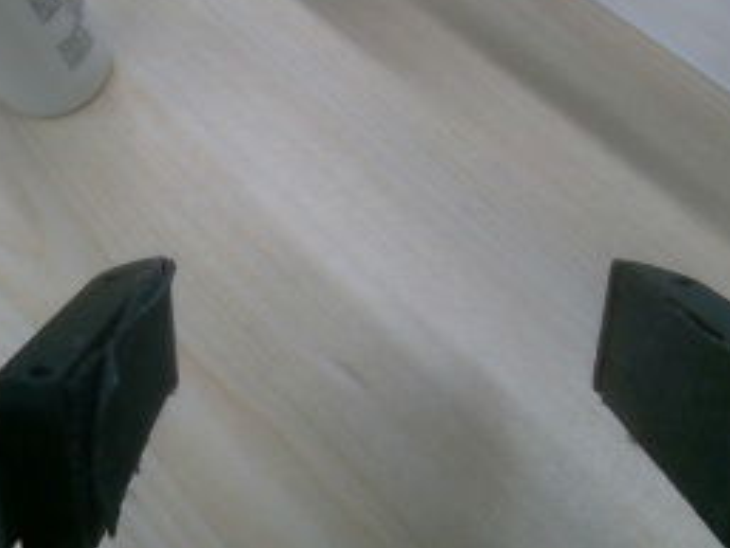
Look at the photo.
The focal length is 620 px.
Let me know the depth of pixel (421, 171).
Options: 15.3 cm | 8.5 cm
15.3 cm
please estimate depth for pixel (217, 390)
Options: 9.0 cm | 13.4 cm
13.4 cm
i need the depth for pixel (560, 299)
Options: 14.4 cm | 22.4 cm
14.4 cm
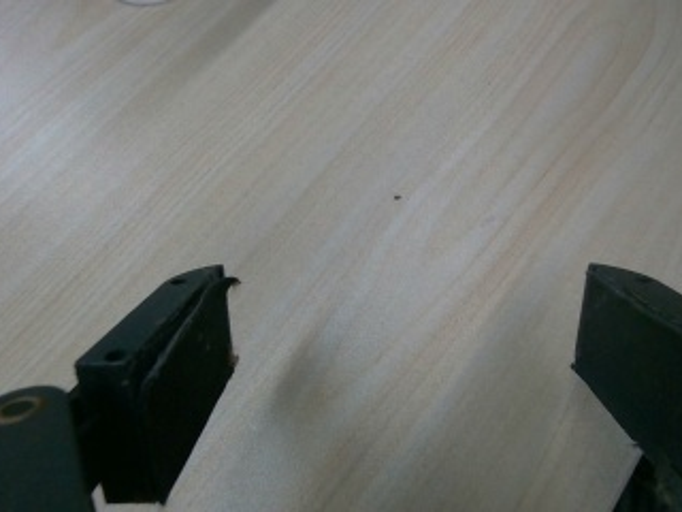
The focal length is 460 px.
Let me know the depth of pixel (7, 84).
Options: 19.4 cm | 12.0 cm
19.4 cm
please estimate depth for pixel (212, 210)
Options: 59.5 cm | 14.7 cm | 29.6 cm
14.7 cm
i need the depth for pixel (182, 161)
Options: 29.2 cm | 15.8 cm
15.8 cm
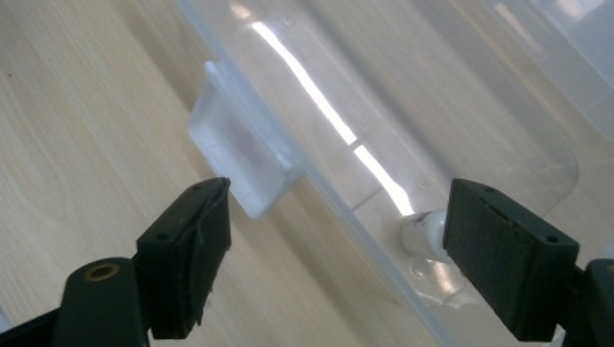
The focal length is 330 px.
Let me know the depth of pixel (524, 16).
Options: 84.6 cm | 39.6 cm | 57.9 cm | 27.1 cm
27.1 cm
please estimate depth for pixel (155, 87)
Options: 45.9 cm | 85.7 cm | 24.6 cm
24.6 cm
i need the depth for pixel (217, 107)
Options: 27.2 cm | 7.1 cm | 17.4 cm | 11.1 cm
17.4 cm
